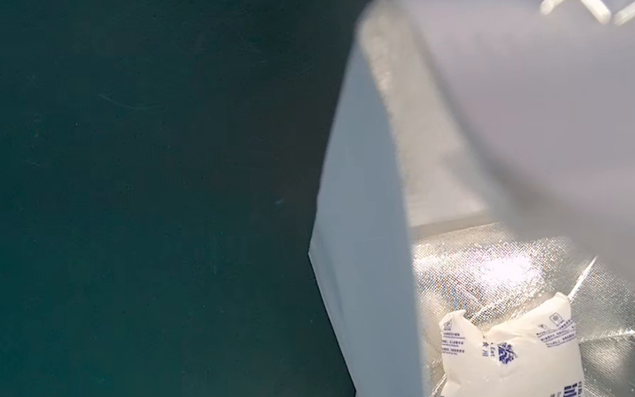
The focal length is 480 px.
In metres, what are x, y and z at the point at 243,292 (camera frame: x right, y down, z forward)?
(-0.044, 0.057, 0.316)

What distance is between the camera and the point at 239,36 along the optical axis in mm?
347

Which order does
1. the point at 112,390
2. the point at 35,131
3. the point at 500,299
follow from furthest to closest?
1. the point at 35,131
2. the point at 112,390
3. the point at 500,299

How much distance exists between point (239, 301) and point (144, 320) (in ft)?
0.185

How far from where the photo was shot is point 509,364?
257 millimetres

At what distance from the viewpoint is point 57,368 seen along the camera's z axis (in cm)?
31.6

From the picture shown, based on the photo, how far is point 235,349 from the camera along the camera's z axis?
0.309 m

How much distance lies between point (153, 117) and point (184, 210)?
5.9 centimetres

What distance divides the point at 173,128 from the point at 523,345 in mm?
254

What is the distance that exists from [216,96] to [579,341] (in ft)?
0.914

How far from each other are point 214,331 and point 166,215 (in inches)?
2.92

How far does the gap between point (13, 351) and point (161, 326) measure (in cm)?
8.2

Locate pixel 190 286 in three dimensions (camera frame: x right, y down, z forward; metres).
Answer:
(-0.075, 0.053, 0.319)

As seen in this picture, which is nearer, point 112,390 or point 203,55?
point 112,390

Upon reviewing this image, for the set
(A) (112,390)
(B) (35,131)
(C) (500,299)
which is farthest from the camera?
(B) (35,131)

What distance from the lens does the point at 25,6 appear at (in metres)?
0.361

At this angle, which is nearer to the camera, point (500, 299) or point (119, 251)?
point (500, 299)

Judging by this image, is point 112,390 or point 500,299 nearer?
point 500,299

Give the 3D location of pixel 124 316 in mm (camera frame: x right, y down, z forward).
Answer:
(-113, 70, 319)

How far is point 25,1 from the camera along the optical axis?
0.362m

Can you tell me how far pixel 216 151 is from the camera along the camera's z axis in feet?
1.096

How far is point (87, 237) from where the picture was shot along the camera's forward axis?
0.330m

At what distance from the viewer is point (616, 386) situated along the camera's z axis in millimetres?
261
